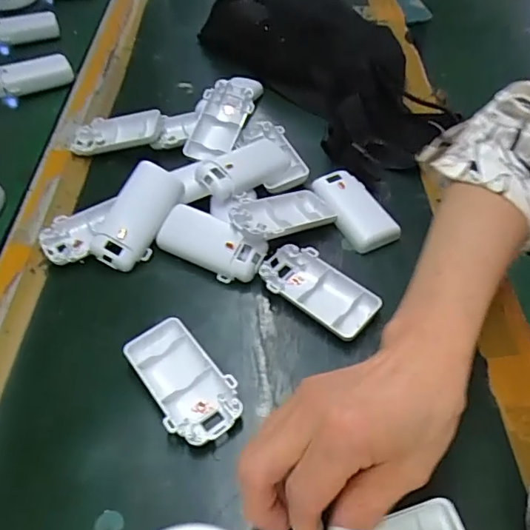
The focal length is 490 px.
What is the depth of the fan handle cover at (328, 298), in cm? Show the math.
Endpoints: (272, 255), (366, 326)
Actual size ~ 9.3 cm
Size in pixels = sqrt((366 - 272)**2 + (326 - 255)**2) = 118 px
Depth = focal length * actual size / size in pixels = 490 * 9.3 / 118 = 38.6 cm
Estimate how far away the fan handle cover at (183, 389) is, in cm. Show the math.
Endpoints: (153, 326), (220, 437)
Actual size ~ 9.1 cm
Size in pixels = sqrt((220 - 153)**2 + (437 - 326)**2) = 130 px
Depth = focal length * actual size / size in pixels = 490 * 9.1 / 130 = 34.3 cm
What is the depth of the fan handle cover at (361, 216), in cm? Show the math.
Endpoints: (329, 174), (383, 246)
Actual size ~ 8.1 cm
Size in pixels = sqrt((383 - 329)**2 + (246 - 174)**2) = 90 px
Depth = focal length * actual size / size in pixels = 490 * 8.1 / 90 = 44.1 cm
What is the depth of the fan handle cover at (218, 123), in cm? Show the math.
Endpoints: (242, 77), (196, 160)
Actual size ~ 9.7 cm
Size in pixels = sqrt((242 - 196)**2 + (160 - 77)**2) = 95 px
Depth = focal length * actual size / size in pixels = 490 * 9.7 / 95 = 50.0 cm
